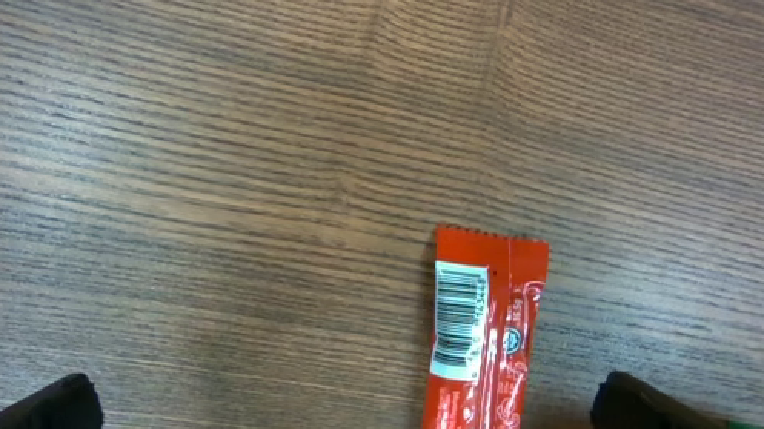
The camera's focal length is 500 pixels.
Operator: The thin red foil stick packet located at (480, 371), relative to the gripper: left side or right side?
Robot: I'm going with right.
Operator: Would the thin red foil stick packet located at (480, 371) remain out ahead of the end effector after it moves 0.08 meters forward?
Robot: No.
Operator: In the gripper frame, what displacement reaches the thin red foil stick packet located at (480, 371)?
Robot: It's 0.038 meters to the right, 0.028 meters down and 0.039 meters forward.
